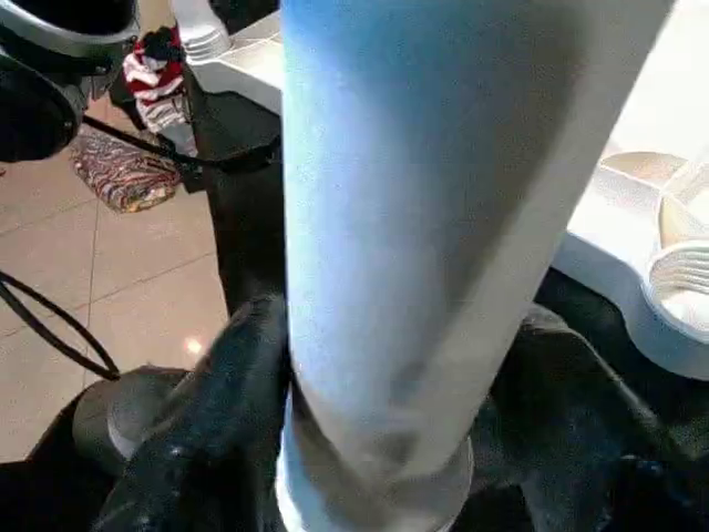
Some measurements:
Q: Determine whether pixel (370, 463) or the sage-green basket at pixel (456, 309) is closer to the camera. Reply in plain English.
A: I can't find the sage-green basket in this picture.
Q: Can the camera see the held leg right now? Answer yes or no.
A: yes
